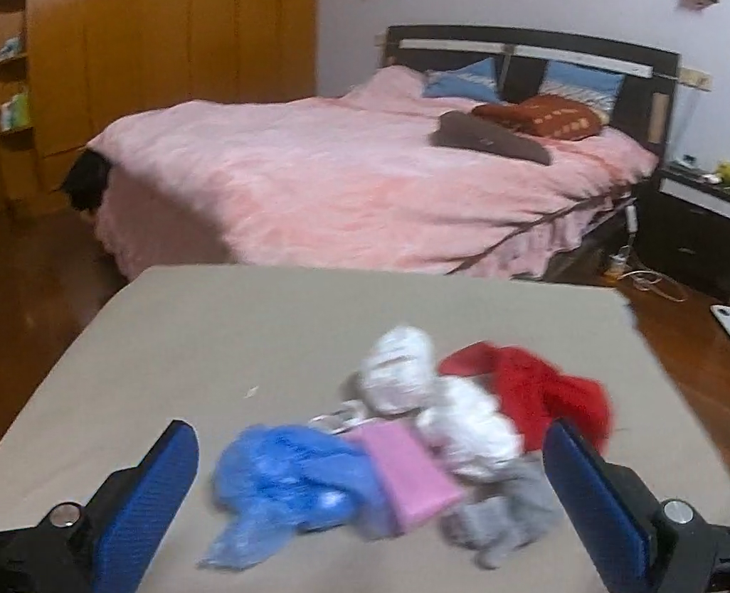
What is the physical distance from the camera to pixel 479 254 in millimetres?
803

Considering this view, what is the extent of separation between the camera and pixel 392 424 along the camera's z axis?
0.27 meters

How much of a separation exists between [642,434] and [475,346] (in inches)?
6.25

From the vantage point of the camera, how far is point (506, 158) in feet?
3.36

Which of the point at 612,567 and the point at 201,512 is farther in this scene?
the point at 201,512

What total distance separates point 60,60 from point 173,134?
76.36 inches

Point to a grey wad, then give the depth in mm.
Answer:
(502, 514), 208 mm

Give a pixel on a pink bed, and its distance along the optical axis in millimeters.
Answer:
[371,183], 744 millimeters

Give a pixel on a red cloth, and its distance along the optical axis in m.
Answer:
(541, 393), 0.302 m

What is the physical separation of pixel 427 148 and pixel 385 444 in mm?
917

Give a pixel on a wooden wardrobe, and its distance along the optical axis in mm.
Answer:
(107, 48), 2168 mm

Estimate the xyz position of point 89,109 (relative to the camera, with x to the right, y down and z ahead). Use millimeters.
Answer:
(-1828, -1240, 2273)

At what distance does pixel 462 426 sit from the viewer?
247 mm

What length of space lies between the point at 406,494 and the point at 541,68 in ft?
7.86

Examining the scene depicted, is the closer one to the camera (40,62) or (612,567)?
(612,567)

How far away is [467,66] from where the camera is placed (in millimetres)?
2343

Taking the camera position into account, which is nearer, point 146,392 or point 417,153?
point 146,392

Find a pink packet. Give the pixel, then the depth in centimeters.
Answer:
(415,475), 23.4 centimeters

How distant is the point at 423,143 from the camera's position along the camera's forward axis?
3.928 ft

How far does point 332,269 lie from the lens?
0.51 metres

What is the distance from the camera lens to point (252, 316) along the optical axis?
0.42 metres

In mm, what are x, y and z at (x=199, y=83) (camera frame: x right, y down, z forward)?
(-1212, -1556, 2758)

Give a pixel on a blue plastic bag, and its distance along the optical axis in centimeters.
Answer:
(292,482), 21.7 centimeters
